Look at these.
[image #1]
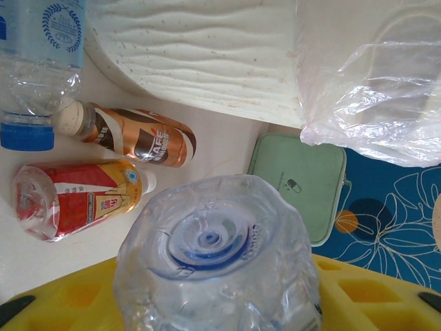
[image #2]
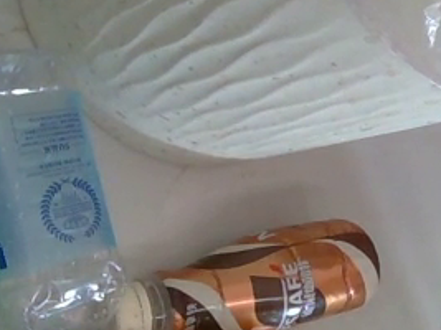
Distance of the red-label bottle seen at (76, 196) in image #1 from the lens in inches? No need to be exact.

~8 inches

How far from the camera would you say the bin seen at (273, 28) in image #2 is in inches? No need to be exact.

~9 inches

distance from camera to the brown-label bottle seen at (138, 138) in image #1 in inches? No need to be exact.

~11 inches

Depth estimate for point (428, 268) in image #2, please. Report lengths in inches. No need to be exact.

~20 inches

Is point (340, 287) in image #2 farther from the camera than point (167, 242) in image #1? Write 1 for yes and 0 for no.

1

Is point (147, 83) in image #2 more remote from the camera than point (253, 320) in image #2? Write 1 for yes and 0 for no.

0

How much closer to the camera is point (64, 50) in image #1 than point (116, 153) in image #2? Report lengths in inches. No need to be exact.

8 inches

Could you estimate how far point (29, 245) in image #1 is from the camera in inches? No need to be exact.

~10 inches

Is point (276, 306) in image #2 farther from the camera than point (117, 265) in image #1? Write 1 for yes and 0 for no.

1

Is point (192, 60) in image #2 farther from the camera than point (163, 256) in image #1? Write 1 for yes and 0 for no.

1

